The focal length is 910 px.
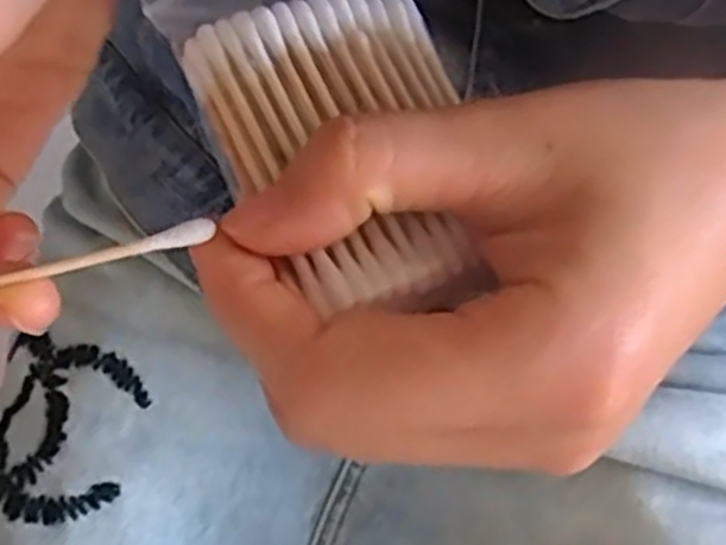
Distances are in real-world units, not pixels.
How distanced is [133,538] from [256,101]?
23.7 centimetres

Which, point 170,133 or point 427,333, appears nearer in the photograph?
point 427,333

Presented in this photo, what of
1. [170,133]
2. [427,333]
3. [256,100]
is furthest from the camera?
[170,133]

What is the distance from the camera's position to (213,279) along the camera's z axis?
0.554 ft

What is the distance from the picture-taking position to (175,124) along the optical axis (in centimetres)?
37.2

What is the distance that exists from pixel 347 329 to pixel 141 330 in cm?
23.4

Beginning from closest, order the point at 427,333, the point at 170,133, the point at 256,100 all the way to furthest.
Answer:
the point at 427,333 < the point at 256,100 < the point at 170,133

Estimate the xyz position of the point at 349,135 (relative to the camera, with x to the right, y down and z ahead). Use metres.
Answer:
(-0.002, -0.025, 0.163)

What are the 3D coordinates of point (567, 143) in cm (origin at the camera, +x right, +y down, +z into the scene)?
(3.8, -2.4, 17.0)

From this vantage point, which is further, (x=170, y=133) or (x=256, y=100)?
(x=170, y=133)

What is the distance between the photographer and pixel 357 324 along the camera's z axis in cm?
15.8

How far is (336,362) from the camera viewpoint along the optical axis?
154mm

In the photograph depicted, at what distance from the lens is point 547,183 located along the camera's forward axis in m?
0.168

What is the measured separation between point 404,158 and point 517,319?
0.035 m

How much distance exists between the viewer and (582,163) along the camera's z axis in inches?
6.65

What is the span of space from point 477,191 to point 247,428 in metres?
0.244

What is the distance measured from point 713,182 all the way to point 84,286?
26.8 centimetres

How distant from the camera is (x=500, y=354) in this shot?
0.150 meters

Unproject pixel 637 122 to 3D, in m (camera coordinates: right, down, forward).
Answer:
(0.053, -0.029, 0.177)

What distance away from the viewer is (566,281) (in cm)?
15.5

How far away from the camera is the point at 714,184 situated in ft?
0.587

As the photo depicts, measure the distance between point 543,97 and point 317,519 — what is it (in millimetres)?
276
